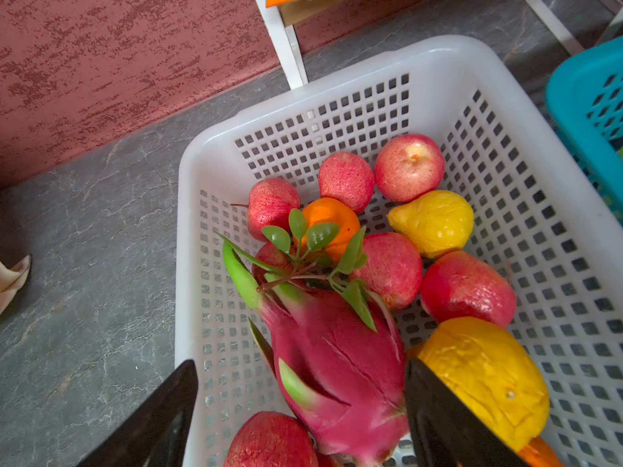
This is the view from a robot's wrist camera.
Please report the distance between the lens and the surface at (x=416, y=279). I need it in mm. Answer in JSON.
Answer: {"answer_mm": 206}
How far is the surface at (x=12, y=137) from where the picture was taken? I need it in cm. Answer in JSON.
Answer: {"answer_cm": 41.5}
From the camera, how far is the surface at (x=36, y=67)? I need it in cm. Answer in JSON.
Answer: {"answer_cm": 33.5}
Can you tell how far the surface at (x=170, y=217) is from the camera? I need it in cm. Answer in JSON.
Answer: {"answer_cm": 35.2}
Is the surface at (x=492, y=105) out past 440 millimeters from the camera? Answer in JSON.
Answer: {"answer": false}
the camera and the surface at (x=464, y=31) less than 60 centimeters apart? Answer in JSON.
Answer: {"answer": true}
